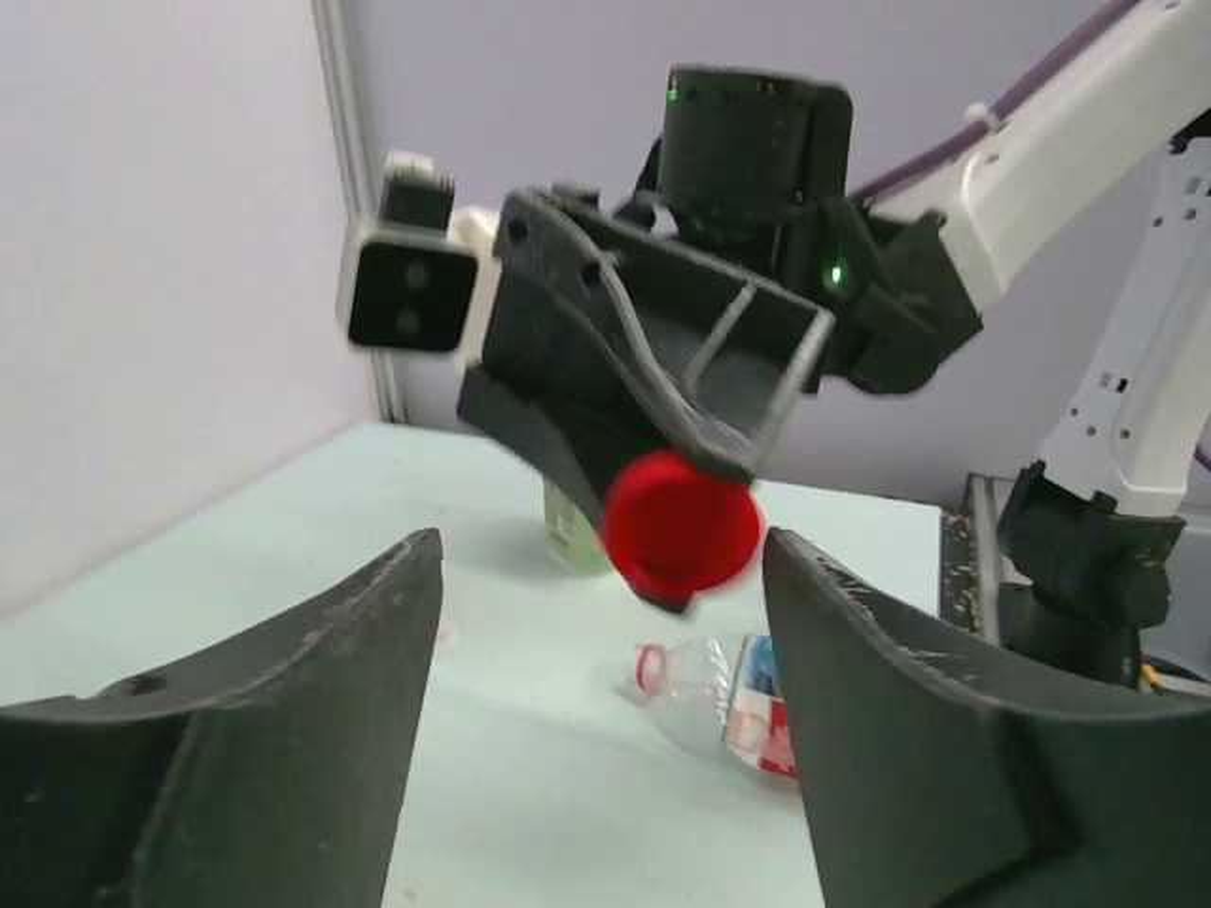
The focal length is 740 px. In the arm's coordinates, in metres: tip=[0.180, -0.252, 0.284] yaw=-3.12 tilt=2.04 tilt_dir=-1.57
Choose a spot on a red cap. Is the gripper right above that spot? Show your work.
Red cap: pixel (684, 528)
Spot straight below the gripper: (602, 551)
Gap right in the image ≈ 0.017 m
Gap up in the image ≈ 0.003 m
Image right, in the arm's axes = (cos(yaw), sin(yaw)) = (cos(-3.12), sin(-3.12)) = (-1.000, -0.022)
Image up, in the arm's axes = (-sin(yaw), cos(yaw)) = (0.022, -1.000)
Move = gap right × image right + gap up × image up = 0.017 × (-1.000, -0.022) + 0.003 × (0.022, -1.000) = (-0.017, -0.003) m
Goal = tip + move = (0.180, -0.252) + (-0.017, -0.003) = (0.163, -0.255) m
Distance to move = √((-0.017)² + (-0.003)²) = 0.017 m
Lined up (within 0.02 m)? 0.017 < 0.02, so yes
